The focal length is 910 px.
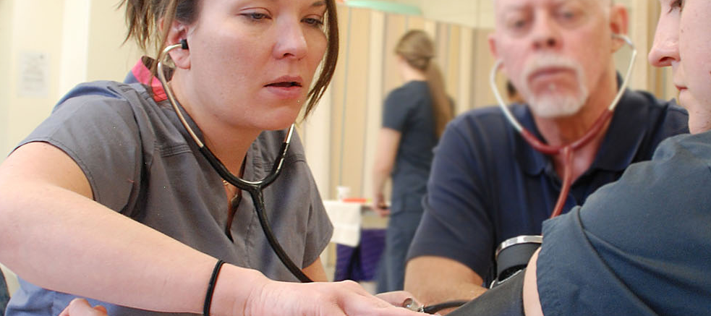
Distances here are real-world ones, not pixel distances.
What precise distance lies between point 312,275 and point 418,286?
0.37 metres

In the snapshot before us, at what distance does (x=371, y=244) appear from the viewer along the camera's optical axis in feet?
12.4

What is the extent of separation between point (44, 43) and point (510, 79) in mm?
4162

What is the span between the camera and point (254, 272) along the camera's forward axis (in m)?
0.84

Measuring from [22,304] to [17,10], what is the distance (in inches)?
178

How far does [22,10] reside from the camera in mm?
5215

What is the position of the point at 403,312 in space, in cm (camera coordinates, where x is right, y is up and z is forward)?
(4, -14, 83)

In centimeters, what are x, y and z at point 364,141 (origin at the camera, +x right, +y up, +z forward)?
(6, 10, 539)

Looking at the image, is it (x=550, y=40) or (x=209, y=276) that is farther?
(x=550, y=40)

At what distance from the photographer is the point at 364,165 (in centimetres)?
539

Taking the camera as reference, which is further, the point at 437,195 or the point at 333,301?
the point at 437,195

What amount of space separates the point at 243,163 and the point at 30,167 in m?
0.34

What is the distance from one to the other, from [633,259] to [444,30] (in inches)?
217

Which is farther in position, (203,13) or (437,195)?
(437,195)

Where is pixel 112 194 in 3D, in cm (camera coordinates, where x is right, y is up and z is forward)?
(-26, -4, 97)

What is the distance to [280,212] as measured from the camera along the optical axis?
119cm

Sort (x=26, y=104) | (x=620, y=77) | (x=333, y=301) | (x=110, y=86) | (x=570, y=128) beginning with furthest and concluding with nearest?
(x=26, y=104) → (x=620, y=77) → (x=570, y=128) → (x=110, y=86) → (x=333, y=301)

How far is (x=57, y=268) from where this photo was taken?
0.85 metres

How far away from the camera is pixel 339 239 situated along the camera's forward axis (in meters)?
3.72

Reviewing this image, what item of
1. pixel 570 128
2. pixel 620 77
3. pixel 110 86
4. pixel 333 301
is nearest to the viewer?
pixel 333 301

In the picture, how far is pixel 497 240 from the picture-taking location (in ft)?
5.37

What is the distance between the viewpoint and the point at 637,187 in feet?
1.99

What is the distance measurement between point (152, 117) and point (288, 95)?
159 millimetres
